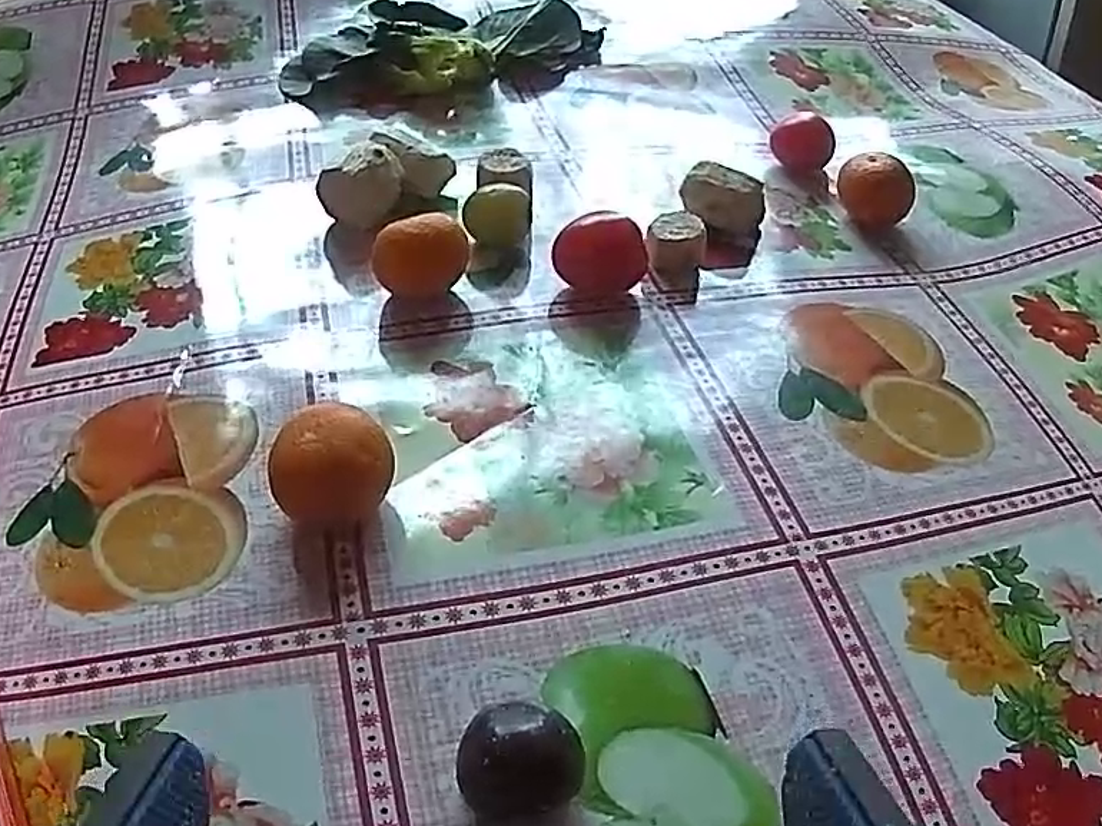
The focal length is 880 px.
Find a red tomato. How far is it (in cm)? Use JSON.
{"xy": [598, 251], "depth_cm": 30.3}
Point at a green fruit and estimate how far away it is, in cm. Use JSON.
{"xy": [498, 215], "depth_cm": 32.9}
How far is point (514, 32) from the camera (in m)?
0.46
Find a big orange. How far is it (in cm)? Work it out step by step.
Position in the image: (331, 463)
Edge pixels: (330, 401), (330, 533)
Size in pixels = 533 - 401 = 132 px
Real size ≈ 3.5 cm
Distance = focal length · real size / size in pixels = 880 · 3.5 / 132 = 23.3 cm
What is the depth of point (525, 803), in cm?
18.1
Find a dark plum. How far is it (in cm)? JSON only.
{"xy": [520, 759], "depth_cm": 17.9}
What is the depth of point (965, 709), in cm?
20.2
